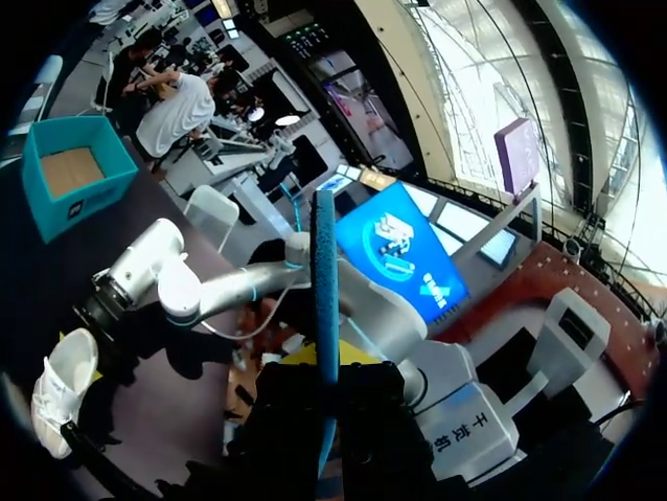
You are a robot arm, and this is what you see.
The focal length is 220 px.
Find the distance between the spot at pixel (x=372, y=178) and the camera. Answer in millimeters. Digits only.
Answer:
6408
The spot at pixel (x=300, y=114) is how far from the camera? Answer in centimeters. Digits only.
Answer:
595.3
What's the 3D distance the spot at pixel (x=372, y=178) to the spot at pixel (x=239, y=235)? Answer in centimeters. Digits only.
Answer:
471.6
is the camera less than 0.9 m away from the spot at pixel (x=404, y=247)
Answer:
No.
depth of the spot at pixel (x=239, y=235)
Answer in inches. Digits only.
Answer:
116.0
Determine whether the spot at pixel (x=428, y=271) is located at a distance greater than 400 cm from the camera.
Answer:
No.
